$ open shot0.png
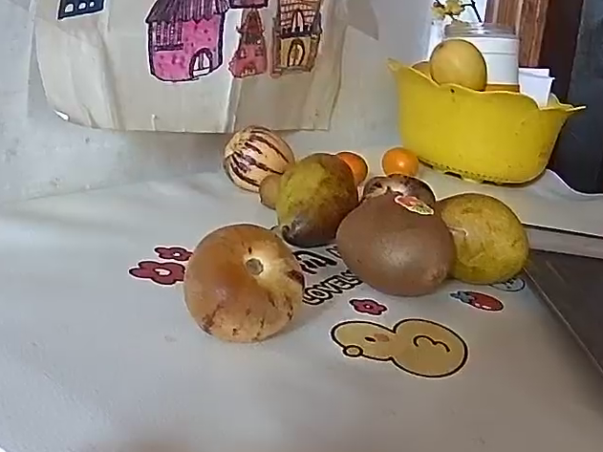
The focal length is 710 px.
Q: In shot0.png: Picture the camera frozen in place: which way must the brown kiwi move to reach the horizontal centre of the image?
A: left
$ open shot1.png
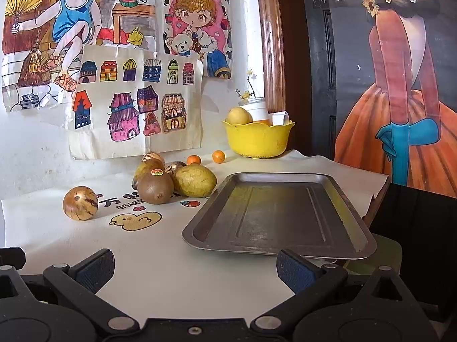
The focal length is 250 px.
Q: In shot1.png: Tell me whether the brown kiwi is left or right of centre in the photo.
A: left
